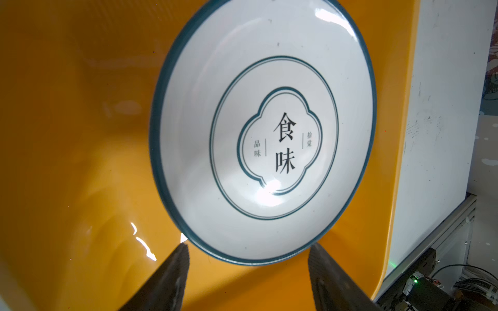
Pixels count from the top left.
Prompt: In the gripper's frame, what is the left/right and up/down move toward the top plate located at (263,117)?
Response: The gripper should go 1.1 centimetres right and 5.2 centimetres up.

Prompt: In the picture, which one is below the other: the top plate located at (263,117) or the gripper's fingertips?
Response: In the picture, the gripper's fingertips are below the top plate located at (263,117).

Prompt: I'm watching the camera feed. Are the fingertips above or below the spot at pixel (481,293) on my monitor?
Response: In the image, the fingertips are above the spot at pixel (481,293).

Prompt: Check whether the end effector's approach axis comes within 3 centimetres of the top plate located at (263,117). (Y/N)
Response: N

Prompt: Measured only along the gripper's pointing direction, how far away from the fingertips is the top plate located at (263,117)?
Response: Roughly 6.0 centimetres ahead of the tips.

